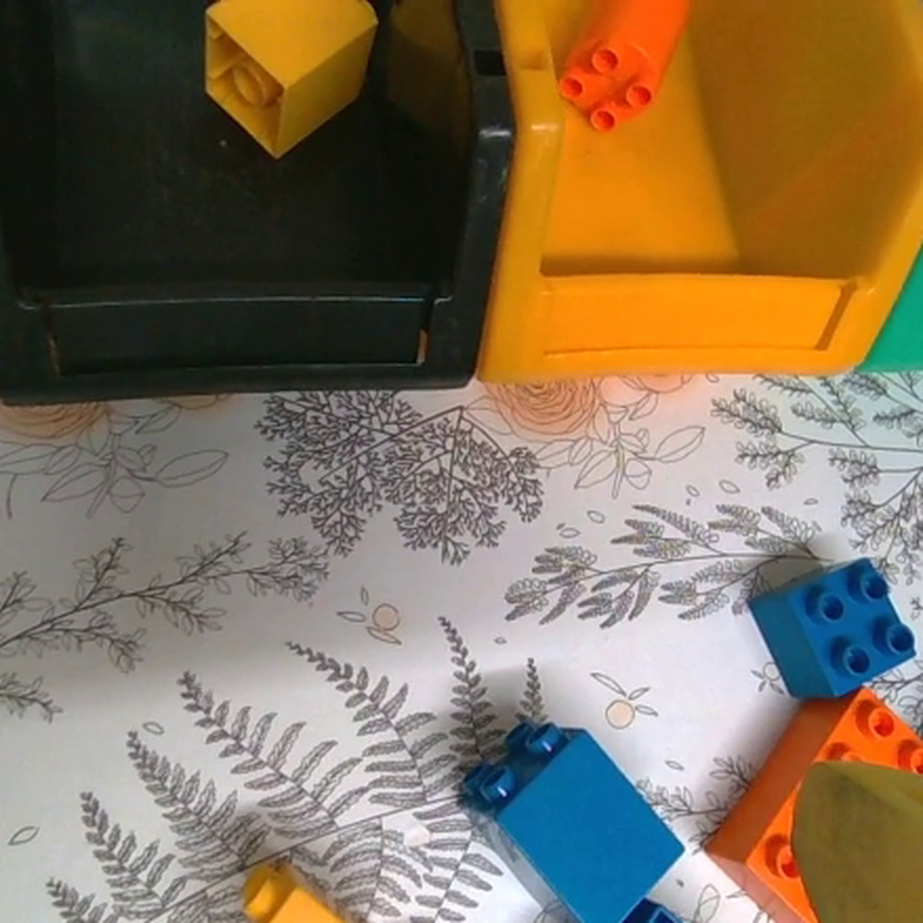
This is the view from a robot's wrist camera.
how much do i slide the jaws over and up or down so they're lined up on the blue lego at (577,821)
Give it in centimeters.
4.7 cm right, then 8.0 cm down.
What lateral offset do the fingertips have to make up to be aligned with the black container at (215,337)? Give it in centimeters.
4.0 cm left.
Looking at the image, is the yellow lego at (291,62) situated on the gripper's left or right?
Left.
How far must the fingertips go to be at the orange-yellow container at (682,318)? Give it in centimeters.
Around 17.5 cm.
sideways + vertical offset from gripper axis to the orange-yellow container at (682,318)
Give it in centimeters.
8.2 cm right, then 2.1 cm up.
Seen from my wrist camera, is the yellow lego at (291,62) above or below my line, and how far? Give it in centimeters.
8.4 cm up.
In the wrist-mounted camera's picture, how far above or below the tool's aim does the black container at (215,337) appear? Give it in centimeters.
2.2 cm up.
